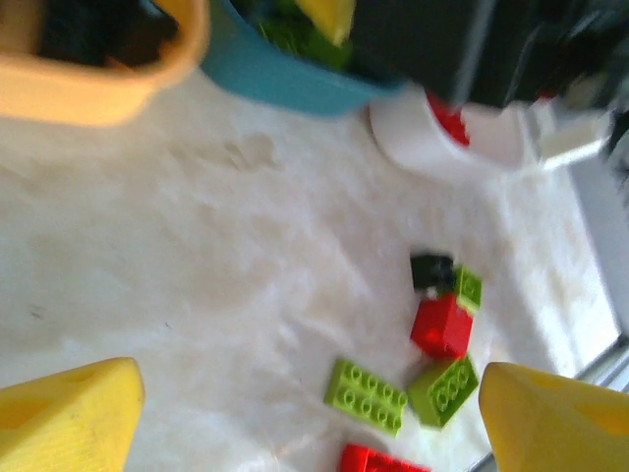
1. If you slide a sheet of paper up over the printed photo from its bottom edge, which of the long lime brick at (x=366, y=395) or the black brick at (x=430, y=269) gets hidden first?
the long lime brick
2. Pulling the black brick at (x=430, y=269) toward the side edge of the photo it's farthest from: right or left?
left
